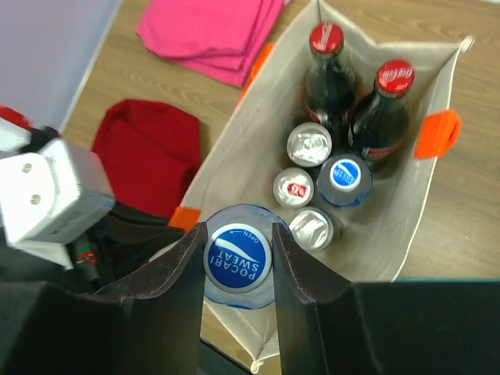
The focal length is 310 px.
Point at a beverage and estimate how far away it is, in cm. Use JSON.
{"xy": [344, 183], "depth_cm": 30.6}
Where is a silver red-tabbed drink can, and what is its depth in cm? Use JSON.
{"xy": [294, 185], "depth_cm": 39.4}
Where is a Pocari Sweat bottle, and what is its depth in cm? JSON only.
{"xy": [238, 254], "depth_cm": 13.0}
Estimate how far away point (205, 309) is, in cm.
54.8
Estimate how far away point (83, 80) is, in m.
0.71
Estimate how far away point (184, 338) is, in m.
0.09
